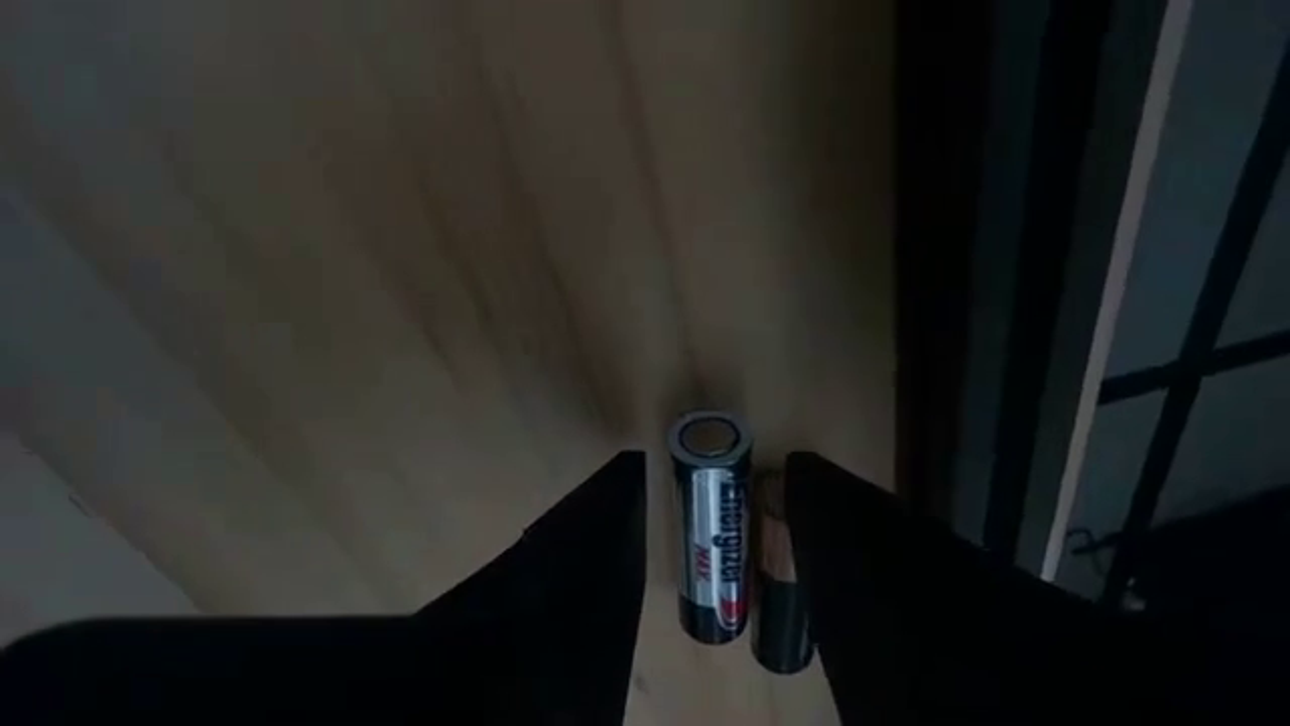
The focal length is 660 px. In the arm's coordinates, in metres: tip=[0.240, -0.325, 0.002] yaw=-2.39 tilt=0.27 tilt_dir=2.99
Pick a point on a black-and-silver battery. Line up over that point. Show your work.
Black-and-silver battery: pixel (710, 440)
Where the gripper would land: (713, 480)
Offset right in the image ≈ -0.001 m
Offset up in the image ≈ 0.006 m
Image right, in the arm's axes = (cos(yaw), sin(yaw)) = (cos(-2.39), sin(-2.39)) = (-0.731, -0.683)
Image up, in the arm's axes = (-sin(yaw), cos(yaw)) = (0.683, -0.731)
Move = offset right × image right + offset up × image up = -0.001 × (-0.731, -0.683) + 0.006 × (0.683, -0.731) = (0.005, -0.004) m
Goal = tip + move = (0.240, -0.325) + (0.005, -0.004) = (0.245, -0.329) m
Length of the move = √(0.005² + (-0.004)²) = 0.006 m
Lined up before moving (within 0.02 m)? 0.006 < 0.02, so yes
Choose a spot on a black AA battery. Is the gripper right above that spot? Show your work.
Black AA battery: pixel (781, 638)
Where the gripper would land: (713, 480)
Offset right in the image ≈ 0.015 m
Offset up in the image ≈ -0.041 m
Image right, in the arm's axes = (cos(yaw), sin(yaw)) = (cos(-2.39), sin(-2.39)) = (-0.731, -0.683)
Image up, in the arm's axes = (-sin(yaw), cos(yaw)) = (0.683, -0.731)
Move = offset right × image right + offset up × image up = 0.015 × (-0.731, -0.683) + (-0.041) × (0.683, -0.731) = (-0.039, 0.020) m
Goal = tip + move = (0.240, -0.325) + (-0.039, 0.020) = (0.201, -0.305) m
Length of the move = √((-0.039)² + 0.020²) = 0.044 m
Lined up (within 0.02 m)? 0.044 ≥ 0.02, so no
